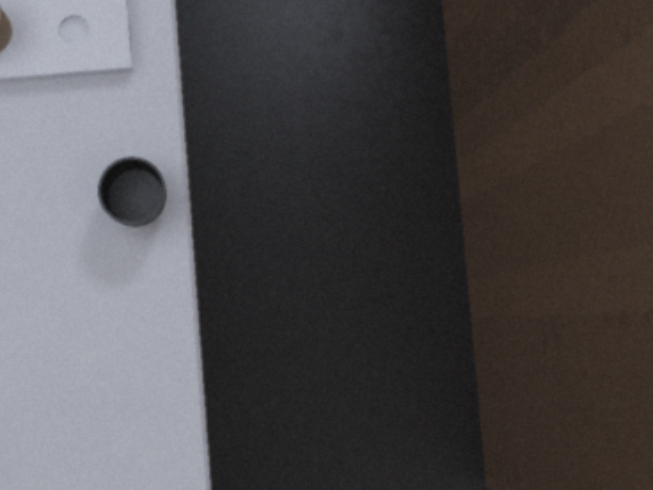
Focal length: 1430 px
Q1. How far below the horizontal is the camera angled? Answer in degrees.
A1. 85

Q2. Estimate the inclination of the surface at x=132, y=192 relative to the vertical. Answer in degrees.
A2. 90

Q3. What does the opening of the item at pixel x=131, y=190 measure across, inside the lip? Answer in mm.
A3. 28

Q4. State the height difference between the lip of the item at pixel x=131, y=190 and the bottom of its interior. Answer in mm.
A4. 32

